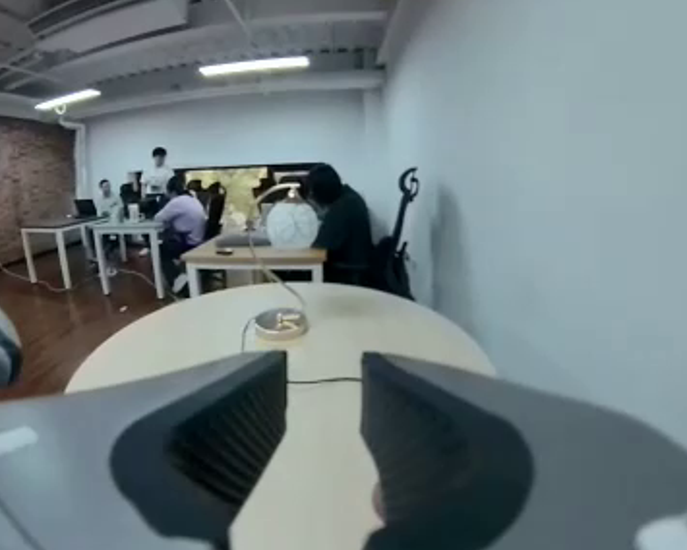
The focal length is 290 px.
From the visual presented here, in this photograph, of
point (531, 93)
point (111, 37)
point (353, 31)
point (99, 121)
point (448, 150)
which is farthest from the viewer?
point (99, 121)

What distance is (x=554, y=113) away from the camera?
2.206 ft

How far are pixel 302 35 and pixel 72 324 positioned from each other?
3.942 meters

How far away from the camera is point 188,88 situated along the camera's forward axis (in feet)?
10.448

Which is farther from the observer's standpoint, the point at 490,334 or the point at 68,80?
the point at 68,80

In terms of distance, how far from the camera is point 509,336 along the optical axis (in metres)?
1.041

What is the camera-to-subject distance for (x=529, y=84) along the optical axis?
0.745 meters

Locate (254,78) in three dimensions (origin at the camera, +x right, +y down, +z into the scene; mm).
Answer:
(-1173, -2577, 3191)

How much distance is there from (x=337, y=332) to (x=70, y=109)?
585.1 centimetres

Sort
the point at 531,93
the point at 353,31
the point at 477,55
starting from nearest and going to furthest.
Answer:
the point at 531,93 < the point at 477,55 < the point at 353,31

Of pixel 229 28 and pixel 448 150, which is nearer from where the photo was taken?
pixel 448 150

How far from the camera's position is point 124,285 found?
9.321ft

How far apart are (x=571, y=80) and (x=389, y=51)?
2722 millimetres

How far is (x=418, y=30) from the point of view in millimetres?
1631

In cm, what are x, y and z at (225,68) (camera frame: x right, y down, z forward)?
(-126.9, -218.7, 248.6)

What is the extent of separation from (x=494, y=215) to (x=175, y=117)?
15.551ft

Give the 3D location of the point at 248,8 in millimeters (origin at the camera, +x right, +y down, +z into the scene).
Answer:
(-844, -2380, 1880)

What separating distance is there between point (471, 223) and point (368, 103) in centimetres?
289.4

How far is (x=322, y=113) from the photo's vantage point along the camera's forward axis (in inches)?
147.73

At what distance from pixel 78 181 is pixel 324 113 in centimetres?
475.8

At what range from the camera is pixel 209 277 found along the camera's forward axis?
2.921 meters

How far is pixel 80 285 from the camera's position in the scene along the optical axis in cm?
272.4

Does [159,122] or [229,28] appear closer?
[229,28]
